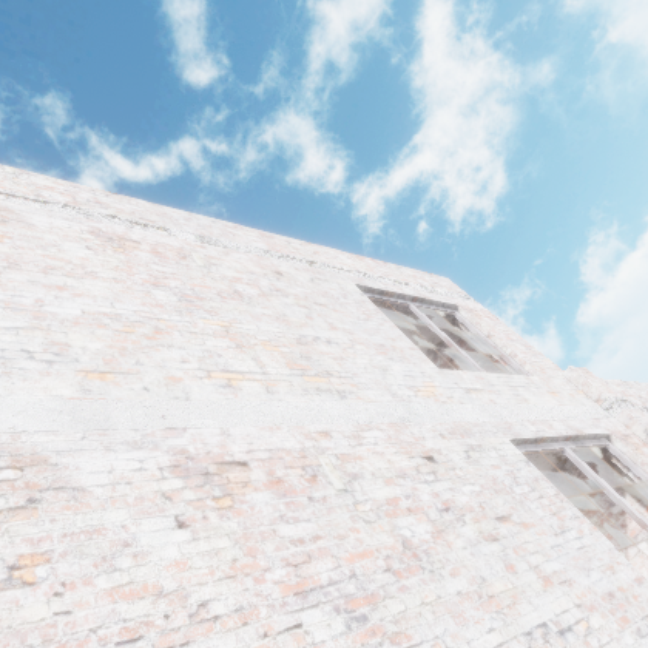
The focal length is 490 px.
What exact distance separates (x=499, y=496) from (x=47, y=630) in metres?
3.67

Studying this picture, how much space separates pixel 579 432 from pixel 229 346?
484 centimetres

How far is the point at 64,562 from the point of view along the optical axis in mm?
2282

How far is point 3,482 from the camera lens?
8.30 ft

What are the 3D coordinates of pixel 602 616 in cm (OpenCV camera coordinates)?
(211, 222, 350)

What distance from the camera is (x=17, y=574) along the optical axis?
215 cm

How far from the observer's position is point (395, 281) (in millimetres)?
9010

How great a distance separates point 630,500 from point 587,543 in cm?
350

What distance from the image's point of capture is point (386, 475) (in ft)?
12.9

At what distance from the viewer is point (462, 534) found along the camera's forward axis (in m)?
3.67

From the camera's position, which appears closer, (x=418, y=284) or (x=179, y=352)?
(x=179, y=352)

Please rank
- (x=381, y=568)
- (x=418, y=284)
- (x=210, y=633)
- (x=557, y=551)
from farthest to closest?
(x=418, y=284)
(x=557, y=551)
(x=381, y=568)
(x=210, y=633)

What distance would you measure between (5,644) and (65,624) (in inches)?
8.9

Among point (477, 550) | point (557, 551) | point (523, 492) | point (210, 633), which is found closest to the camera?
point (210, 633)

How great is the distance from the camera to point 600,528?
723 centimetres

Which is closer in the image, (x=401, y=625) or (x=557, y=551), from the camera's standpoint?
(x=401, y=625)

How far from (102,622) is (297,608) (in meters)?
0.99

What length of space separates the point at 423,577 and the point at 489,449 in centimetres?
223

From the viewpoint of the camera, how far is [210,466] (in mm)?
3224

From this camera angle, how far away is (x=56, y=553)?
2308 mm

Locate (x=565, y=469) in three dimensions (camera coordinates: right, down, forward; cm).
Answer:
(393, 240, 779)

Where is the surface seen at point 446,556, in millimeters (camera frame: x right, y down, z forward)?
(888, 1685, 3391)

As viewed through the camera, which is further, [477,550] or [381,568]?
[477,550]
